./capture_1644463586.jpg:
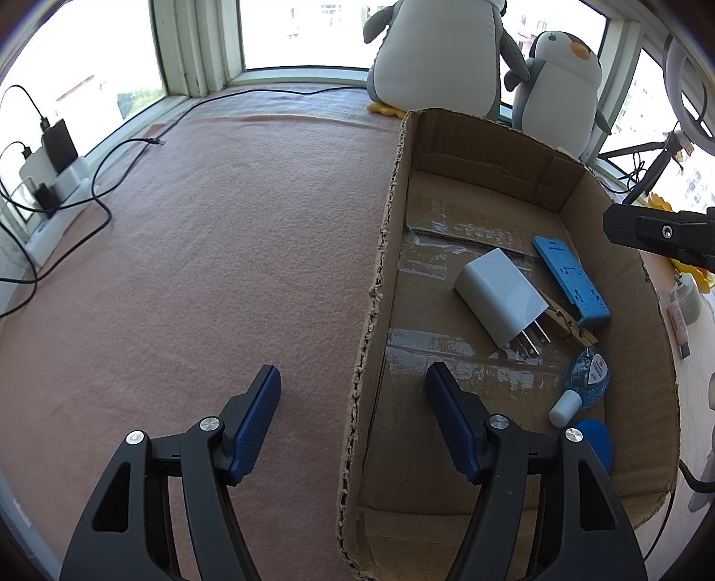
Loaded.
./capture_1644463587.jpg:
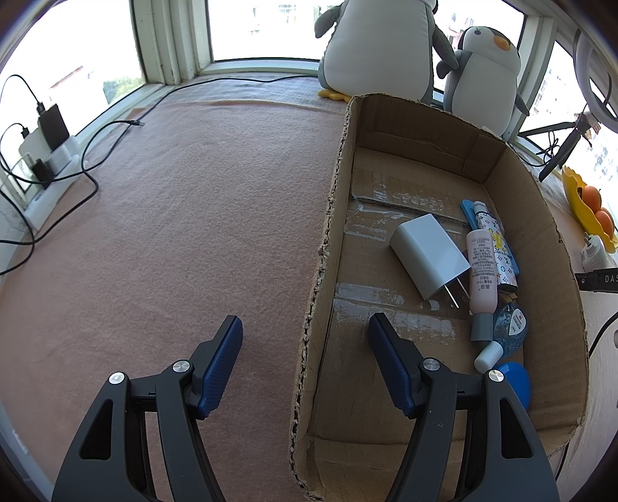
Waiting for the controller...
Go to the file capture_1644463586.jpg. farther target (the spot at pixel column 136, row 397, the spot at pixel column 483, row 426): The spot at pixel column 136, row 397
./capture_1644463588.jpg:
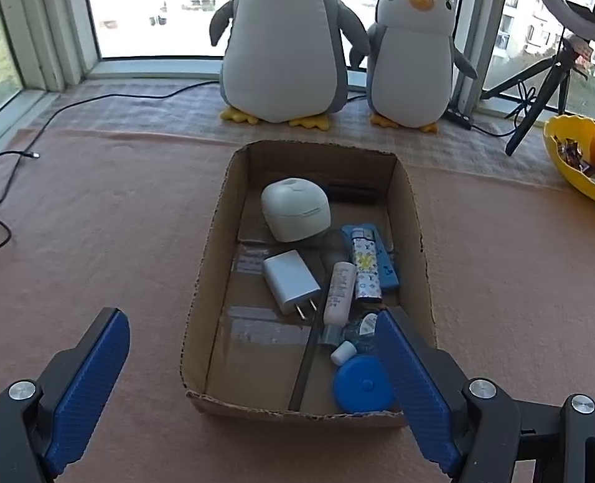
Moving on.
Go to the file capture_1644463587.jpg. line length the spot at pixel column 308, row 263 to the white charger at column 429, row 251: 3.0 inches
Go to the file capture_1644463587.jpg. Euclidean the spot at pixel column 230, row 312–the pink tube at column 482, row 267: 6.1 inches
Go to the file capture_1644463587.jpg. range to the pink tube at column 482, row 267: 4.6 inches
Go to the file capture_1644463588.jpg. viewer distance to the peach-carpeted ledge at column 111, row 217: 15.1 inches
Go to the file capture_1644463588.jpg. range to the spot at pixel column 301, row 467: 9.7 inches
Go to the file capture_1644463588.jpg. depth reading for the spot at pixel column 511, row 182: 18.2 inches
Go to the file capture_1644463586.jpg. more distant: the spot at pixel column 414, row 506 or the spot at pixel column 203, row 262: The spot at pixel column 203, row 262
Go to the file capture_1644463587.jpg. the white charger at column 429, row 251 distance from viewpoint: 5.0 inches
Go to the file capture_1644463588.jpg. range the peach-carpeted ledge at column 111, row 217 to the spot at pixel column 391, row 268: 11.7 inches
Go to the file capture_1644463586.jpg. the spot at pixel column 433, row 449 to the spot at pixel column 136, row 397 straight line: 6.3 inches
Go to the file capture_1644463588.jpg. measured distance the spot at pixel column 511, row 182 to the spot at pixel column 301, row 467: 17.1 inches
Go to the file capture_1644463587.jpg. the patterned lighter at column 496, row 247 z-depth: 5.1 inches
